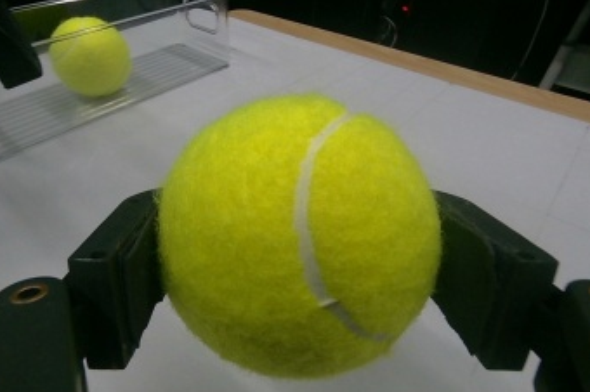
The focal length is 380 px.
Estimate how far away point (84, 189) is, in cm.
25.4
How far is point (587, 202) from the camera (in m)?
0.248
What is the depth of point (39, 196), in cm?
24.8
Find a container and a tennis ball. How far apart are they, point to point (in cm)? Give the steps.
Container: pixel (176, 35), depth ≈ 33.8 cm
Tennis ball: pixel (89, 54), depth ≈ 28.9 cm
Gap across the image ≈ 6.7 cm
Depth gap = 33.8 − 28.9 = 4.9 cm
Distance = √(gap across the image² + depth gap²) = √(6.7² + 4.9²) = 8.3 cm
